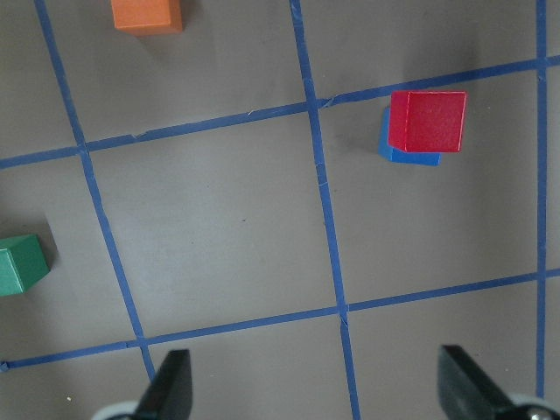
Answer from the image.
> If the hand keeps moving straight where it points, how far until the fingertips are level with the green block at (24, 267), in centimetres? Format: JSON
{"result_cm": 26.1}
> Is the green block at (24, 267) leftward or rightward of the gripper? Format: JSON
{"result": "left"}
